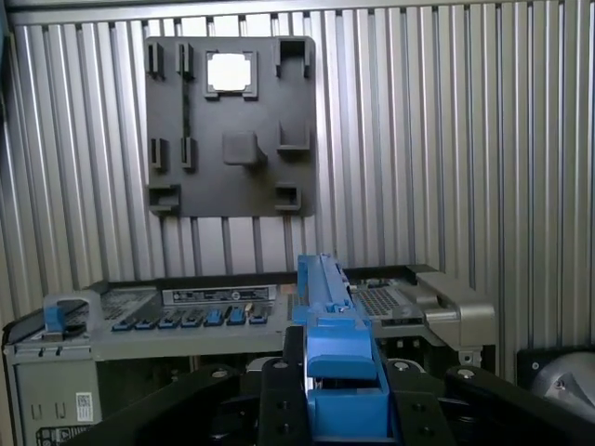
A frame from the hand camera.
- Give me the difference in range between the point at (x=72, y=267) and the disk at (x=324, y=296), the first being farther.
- 30.7 cm
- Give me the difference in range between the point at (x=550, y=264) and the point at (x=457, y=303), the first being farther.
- 16.2 cm
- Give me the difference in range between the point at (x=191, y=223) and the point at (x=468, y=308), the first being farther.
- 14.9 cm
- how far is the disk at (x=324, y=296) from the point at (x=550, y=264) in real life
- 45.9 cm
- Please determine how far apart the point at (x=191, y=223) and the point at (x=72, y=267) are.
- 16.1 cm
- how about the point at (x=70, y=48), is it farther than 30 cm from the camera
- Yes
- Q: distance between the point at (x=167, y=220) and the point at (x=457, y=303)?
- 34.1 cm
